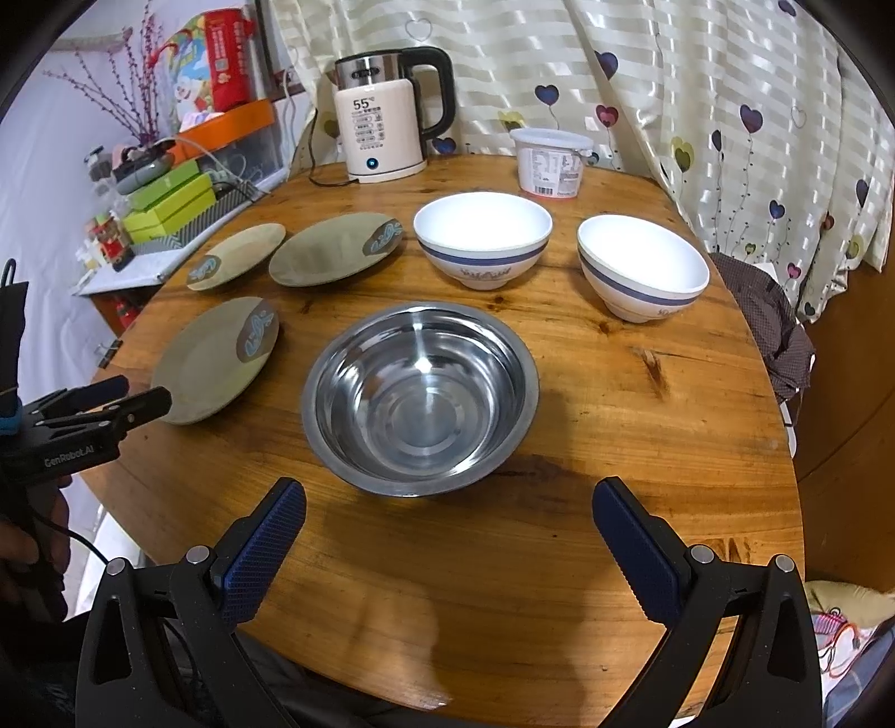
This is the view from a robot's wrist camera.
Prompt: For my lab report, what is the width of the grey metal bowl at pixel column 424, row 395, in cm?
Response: 12.8 centimeters.

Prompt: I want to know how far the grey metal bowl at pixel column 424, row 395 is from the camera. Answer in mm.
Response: 220 millimeters.

